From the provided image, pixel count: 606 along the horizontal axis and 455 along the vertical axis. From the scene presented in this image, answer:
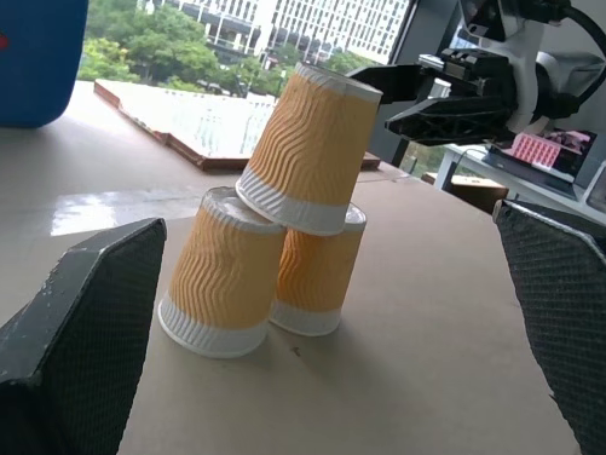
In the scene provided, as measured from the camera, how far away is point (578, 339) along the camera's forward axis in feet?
0.244

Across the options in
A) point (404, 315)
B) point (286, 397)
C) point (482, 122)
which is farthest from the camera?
point (404, 315)

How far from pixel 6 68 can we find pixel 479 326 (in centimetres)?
51.2

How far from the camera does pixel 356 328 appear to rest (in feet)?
1.194

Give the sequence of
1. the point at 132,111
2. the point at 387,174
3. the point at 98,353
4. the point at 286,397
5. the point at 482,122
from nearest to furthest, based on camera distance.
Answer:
the point at 98,353 → the point at 286,397 → the point at 482,122 → the point at 132,111 → the point at 387,174

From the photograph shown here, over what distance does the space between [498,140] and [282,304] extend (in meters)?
0.192

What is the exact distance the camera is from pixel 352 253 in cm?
32.6

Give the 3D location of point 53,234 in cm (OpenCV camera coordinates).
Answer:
(-17.9, 0.5, 33.9)

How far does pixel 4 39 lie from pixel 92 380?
0.496 meters

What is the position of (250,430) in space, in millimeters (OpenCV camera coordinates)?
(-26, 101, 241)

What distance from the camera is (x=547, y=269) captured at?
83 millimetres

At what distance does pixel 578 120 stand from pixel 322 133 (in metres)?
0.249

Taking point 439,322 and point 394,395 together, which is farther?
point 439,322

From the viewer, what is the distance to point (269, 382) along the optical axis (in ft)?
0.911

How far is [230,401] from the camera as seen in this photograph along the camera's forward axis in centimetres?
25.4

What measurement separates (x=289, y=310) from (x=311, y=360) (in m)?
0.036

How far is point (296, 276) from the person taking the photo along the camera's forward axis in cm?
31.9

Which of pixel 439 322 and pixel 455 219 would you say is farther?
pixel 455 219

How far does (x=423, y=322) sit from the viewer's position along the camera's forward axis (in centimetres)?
40.6

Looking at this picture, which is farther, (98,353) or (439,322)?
(439,322)

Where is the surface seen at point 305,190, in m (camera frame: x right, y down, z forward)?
(0.002, -0.021, 0.270)

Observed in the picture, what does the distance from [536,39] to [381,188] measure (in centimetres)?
39.4

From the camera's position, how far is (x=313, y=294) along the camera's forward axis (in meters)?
0.322
